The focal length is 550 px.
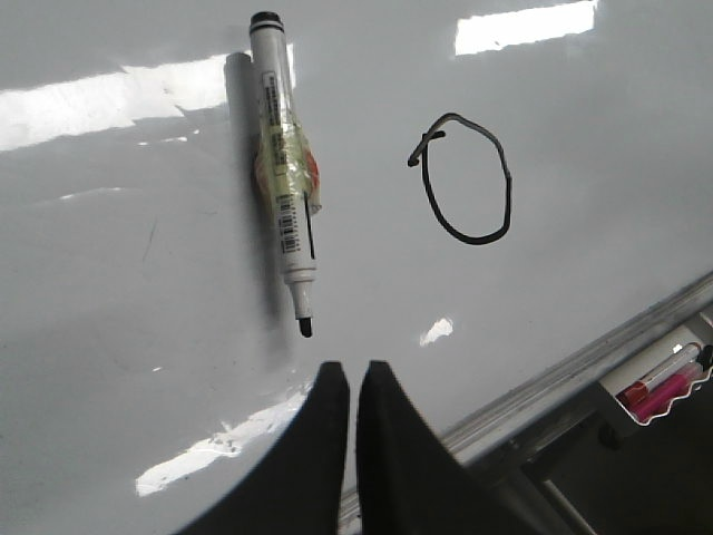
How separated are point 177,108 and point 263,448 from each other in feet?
0.452

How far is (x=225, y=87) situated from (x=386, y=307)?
4.72 inches

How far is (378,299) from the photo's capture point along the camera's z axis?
25.4cm

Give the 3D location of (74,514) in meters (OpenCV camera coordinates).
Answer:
(-0.091, 0.086, 0.177)

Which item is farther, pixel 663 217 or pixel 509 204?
pixel 663 217

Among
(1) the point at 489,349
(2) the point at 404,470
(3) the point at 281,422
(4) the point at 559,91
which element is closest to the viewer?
(2) the point at 404,470

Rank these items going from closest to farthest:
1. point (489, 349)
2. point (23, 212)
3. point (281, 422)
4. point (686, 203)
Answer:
1. point (23, 212)
2. point (281, 422)
3. point (489, 349)
4. point (686, 203)

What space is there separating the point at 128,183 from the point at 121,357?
0.064 meters

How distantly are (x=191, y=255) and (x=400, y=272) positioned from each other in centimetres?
10.0

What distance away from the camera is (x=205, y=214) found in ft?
0.719

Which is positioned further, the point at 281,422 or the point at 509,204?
the point at 509,204

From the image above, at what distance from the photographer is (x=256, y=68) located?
0.224 metres

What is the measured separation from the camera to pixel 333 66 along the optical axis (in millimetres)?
264

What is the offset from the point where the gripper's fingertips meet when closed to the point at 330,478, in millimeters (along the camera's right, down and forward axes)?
(-3, -3, -44)

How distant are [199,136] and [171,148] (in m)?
0.013

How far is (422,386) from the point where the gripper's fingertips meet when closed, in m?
0.150

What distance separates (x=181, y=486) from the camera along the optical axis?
196 mm

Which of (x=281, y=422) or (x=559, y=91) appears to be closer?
(x=281, y=422)

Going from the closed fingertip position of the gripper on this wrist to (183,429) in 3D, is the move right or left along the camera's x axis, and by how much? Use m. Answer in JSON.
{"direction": "left", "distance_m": 0.062}

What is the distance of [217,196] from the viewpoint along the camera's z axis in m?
0.223

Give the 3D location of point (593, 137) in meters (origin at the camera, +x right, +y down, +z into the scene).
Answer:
(0.154, -0.070, 0.361)

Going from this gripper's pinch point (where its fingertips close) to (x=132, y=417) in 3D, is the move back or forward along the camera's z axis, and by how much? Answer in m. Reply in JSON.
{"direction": "forward", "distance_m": 0.076}

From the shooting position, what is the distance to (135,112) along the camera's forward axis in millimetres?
212

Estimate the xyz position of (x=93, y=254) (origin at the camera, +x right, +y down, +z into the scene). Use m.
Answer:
(-0.093, 0.003, 0.196)

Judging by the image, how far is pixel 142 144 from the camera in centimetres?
21.1

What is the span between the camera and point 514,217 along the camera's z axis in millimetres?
311

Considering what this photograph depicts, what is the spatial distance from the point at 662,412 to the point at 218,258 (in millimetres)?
466
